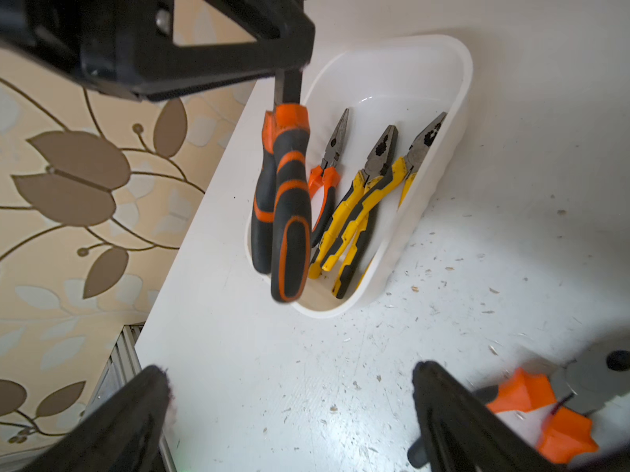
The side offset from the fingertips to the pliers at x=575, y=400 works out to 16.6 centimeters to the right.
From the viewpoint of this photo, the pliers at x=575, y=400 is 15.2 centimeters away.
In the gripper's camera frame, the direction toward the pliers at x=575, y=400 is down.
